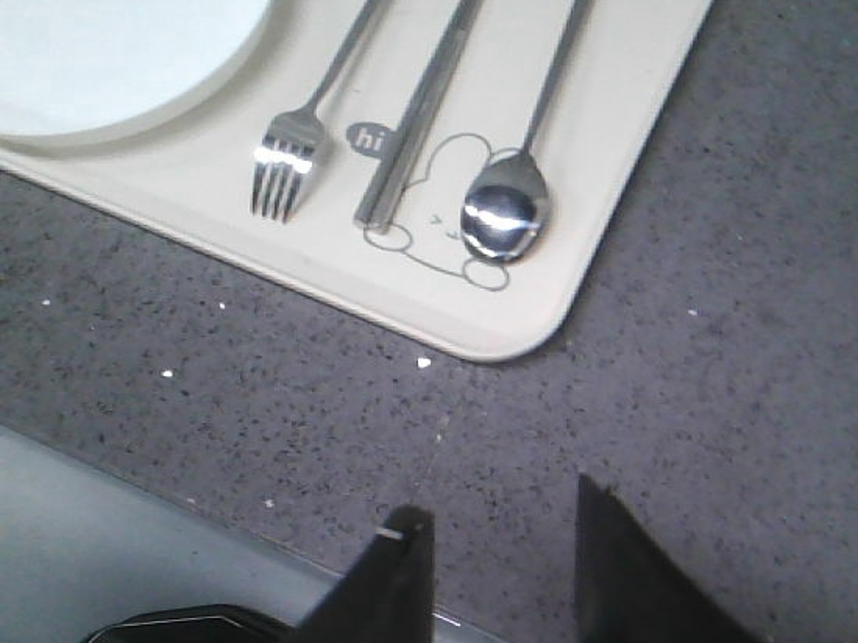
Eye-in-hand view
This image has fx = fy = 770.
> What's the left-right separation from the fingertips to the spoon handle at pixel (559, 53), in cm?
Right by 2.6 cm
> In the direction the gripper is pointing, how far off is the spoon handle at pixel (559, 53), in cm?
Approximately 29.9 cm
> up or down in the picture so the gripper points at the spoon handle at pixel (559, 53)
Up
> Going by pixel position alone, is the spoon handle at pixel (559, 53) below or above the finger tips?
Above
